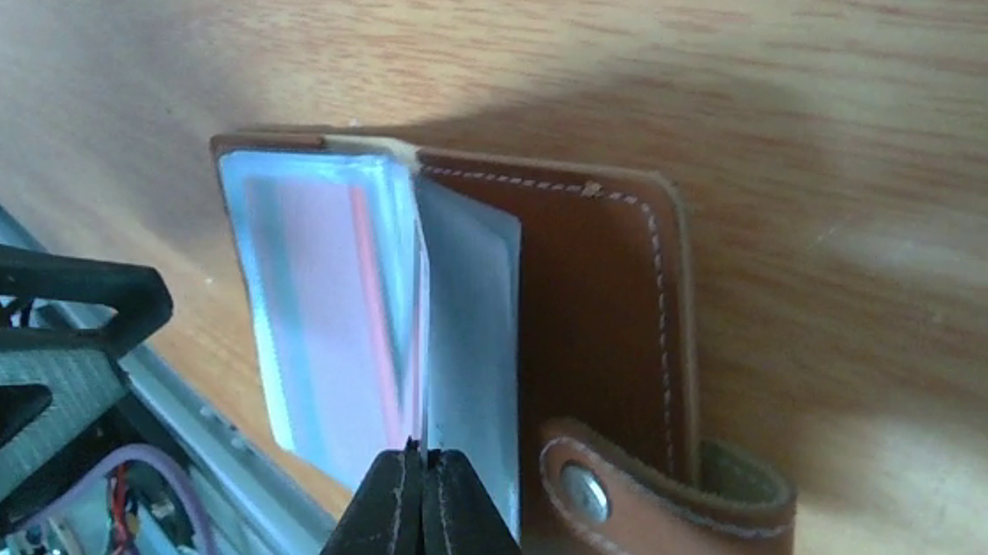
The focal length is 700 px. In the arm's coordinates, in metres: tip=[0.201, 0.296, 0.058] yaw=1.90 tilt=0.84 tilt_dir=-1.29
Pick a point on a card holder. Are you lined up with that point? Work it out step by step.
Card holder: pixel (656, 527)
Spot straight below the gripper: (577, 383)
Offset right in the picture ≈ 0.022 m
Offset up in the picture ≈ -0.006 m
Picture right, in the arm's axes = (cos(yaw), sin(yaw)) = (cos(1.90), sin(1.90)) = (-0.323, 0.946)
Picture up, in the arm's axes = (-sin(yaw), cos(yaw)) = (-0.946, -0.323)
Move = offset right × picture right + offset up × picture up = 0.022 × (-0.323, 0.946) + (-0.006) × (-0.946, -0.323) = (-0.001, 0.023) m
Target = tip + move = (0.201, 0.296) + (-0.001, 0.023) = (0.200, 0.319) m
Distance to move = √((-0.001)² + 0.023²) = 0.023 m
Lined up (within 0.02 m)? 0.023 ≥ 0.02, so no
